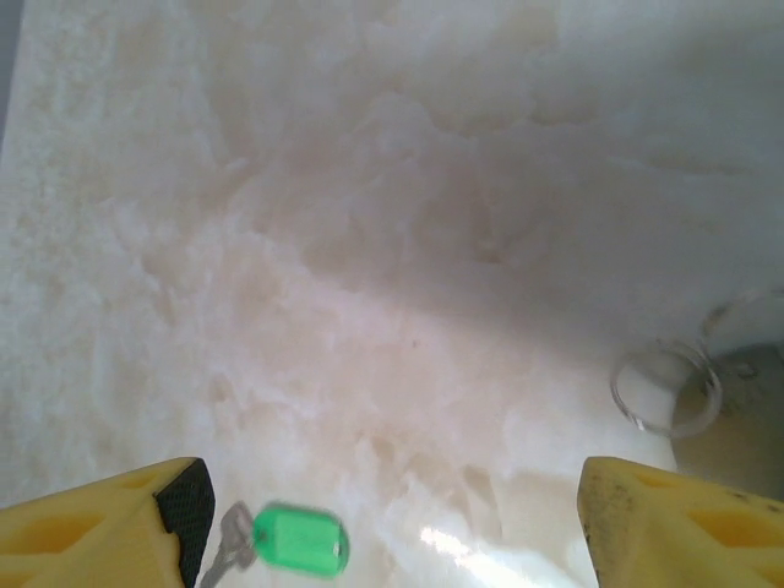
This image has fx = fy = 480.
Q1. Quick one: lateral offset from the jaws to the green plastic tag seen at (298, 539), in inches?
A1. 1.5 to the left

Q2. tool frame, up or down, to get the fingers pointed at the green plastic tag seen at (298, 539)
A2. down

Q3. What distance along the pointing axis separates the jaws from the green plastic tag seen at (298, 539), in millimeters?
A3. 59

